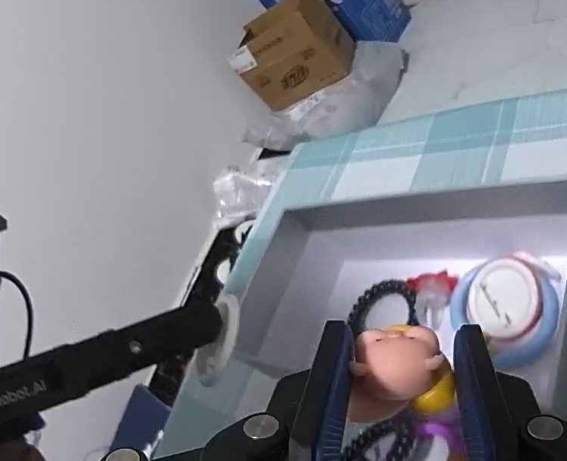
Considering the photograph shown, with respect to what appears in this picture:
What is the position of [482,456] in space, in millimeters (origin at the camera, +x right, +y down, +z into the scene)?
(32, 40, 70)

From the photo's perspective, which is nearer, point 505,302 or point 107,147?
point 505,302

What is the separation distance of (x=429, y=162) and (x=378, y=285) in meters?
0.10

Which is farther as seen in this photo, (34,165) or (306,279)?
(34,165)

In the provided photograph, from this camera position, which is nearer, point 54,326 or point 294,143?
point 54,326

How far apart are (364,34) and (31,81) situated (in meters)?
0.92

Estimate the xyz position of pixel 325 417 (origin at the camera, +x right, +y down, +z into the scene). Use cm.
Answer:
(0.6, 3.5, 8.3)

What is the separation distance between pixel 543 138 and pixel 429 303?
0.13 meters

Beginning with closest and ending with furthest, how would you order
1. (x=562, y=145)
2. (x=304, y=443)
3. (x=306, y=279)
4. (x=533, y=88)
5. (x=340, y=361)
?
(x=304, y=443)
(x=340, y=361)
(x=562, y=145)
(x=306, y=279)
(x=533, y=88)

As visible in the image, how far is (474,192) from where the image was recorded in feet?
0.64

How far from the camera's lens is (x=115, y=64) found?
1.07m

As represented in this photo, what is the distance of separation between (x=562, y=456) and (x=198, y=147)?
1.23m

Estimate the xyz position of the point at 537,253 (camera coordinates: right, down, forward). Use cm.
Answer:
(12.5, 1.2, 20.8)

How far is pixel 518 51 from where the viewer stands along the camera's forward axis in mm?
952

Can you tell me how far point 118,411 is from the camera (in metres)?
1.03

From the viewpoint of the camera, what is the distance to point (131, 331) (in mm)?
172

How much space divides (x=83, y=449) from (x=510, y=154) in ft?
3.65

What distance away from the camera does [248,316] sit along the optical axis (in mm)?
266

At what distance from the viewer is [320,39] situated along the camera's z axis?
1.09m

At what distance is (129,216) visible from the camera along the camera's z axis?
111.6 centimetres

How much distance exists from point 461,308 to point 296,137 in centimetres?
102.4

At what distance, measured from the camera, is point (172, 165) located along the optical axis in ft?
3.89

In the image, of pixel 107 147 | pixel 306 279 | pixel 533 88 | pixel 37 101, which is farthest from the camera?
pixel 107 147
